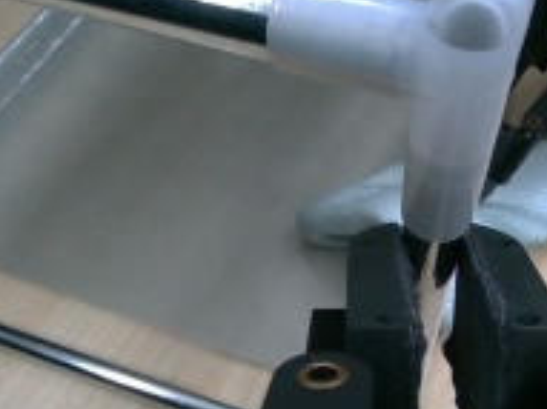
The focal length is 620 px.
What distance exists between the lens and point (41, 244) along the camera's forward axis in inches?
12.02

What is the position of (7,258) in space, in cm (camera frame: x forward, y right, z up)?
(30.3, -11.8, -2.5)

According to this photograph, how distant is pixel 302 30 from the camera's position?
80 millimetres

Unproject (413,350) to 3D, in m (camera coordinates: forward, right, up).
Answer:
(0.076, 0.018, -0.019)

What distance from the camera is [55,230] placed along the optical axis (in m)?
0.309

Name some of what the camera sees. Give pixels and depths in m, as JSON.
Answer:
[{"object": "white plastic joint", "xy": [456, 21], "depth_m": 0.071}, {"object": "cloth", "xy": [542, 193], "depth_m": 0.261}]

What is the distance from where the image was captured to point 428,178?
8.8cm

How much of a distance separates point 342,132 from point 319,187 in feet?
0.120

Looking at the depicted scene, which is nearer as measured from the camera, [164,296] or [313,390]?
[313,390]

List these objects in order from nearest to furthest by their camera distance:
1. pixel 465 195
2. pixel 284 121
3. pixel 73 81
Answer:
1. pixel 465 195
2. pixel 284 121
3. pixel 73 81

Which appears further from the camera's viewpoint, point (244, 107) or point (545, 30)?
point (244, 107)

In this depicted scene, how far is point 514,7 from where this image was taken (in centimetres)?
6.9

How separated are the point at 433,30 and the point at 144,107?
0.949 feet

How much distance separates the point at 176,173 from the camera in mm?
321

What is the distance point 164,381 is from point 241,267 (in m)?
0.060

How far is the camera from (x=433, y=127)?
0.081 meters

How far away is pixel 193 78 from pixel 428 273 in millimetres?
273

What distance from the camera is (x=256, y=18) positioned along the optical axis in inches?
3.24
